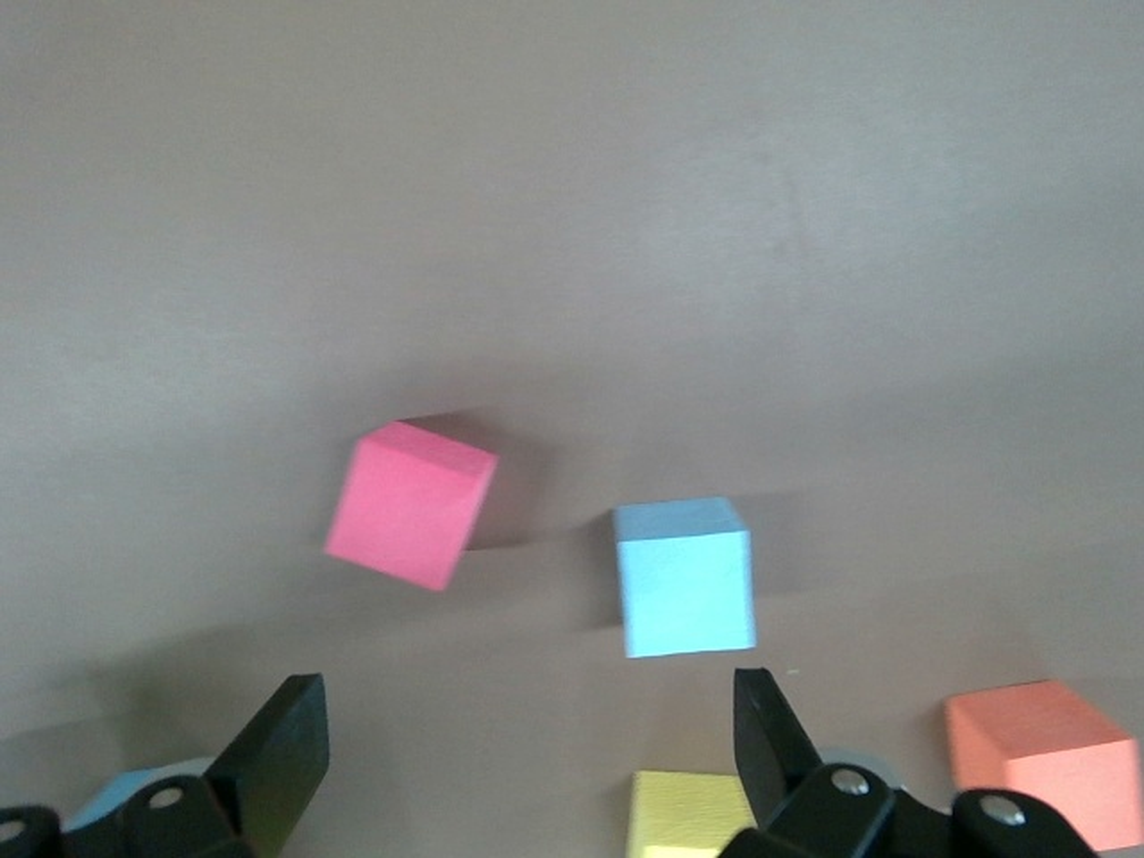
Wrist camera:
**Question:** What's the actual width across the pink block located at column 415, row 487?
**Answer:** 0.06 meters.

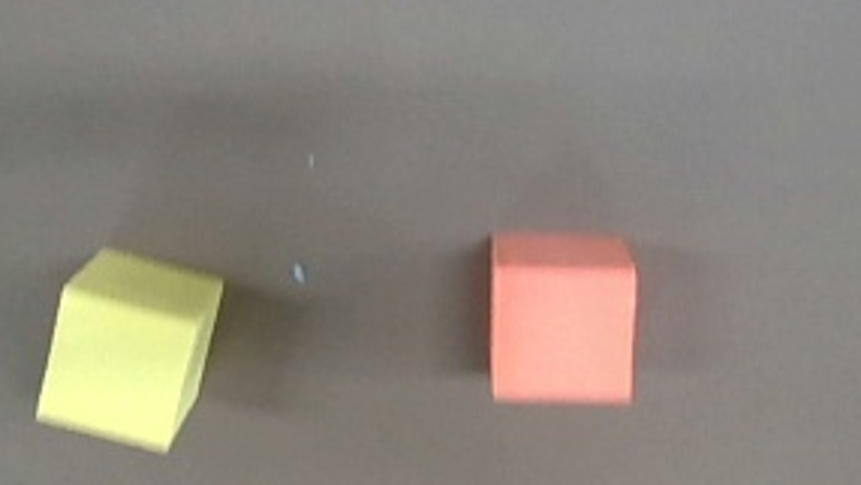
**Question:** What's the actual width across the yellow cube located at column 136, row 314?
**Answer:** 0.06 meters.

